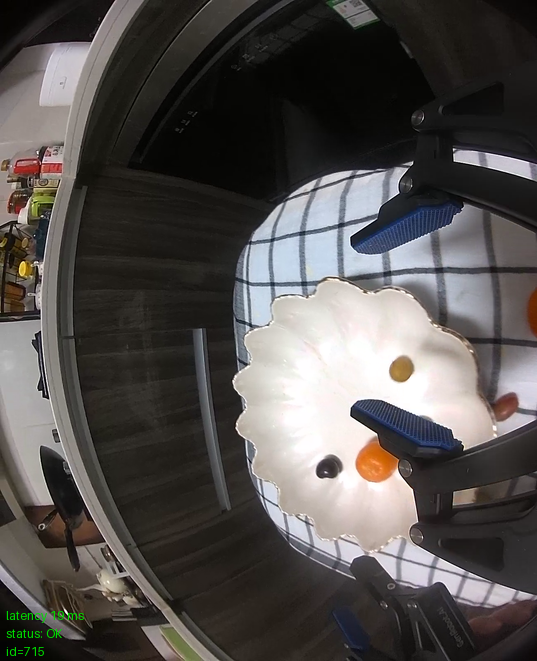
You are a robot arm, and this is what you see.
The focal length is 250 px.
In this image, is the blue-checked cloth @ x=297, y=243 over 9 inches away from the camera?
yes
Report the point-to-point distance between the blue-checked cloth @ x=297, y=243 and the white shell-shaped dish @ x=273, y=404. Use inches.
8.1
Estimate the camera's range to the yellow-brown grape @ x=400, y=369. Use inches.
8.6
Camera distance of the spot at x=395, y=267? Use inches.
8.9
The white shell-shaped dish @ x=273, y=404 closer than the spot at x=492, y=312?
no
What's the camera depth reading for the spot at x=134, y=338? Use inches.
20.1
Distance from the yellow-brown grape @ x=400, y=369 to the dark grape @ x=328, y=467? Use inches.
5.8
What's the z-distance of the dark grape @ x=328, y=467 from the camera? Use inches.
10.5
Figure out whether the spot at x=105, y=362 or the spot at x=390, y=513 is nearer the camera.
spot at x=390, y=513
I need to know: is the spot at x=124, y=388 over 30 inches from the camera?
no
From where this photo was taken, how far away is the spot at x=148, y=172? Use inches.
18.8
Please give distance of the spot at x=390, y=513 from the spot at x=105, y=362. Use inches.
22.9
